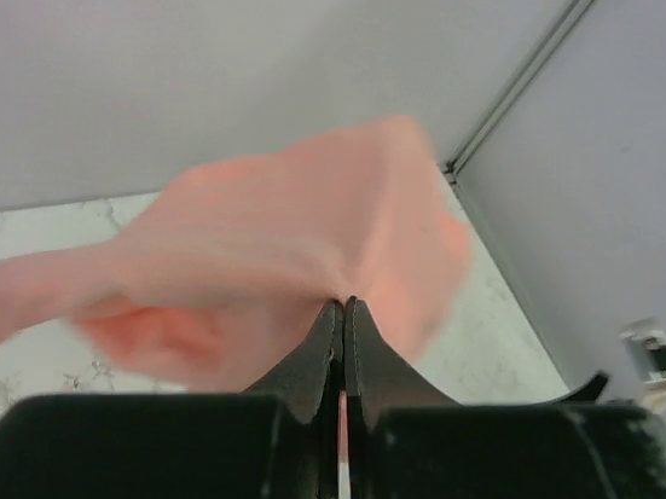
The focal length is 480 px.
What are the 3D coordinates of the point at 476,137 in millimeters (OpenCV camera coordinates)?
(287, -224, 936)

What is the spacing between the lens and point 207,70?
58.4 centimetres

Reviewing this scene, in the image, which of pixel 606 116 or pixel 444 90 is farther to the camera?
pixel 444 90

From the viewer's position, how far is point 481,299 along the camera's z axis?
0.82 m

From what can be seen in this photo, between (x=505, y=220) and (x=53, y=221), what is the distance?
2.544ft

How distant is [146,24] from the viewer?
506 mm

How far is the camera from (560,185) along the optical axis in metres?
0.81

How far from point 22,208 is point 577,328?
0.90 m

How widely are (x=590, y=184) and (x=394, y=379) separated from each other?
79.9cm

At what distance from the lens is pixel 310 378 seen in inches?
3.29

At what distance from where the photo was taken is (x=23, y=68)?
49.8cm

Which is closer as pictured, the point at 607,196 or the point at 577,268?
the point at 607,196

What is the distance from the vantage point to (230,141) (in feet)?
2.33

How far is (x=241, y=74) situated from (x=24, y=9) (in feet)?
0.77

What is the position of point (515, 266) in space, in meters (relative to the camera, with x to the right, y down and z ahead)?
(0.351, 0.033, 0.896)

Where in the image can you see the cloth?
(284, 251)

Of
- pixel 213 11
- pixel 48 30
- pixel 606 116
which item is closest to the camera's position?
pixel 48 30

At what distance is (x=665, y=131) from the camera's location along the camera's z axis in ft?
2.11
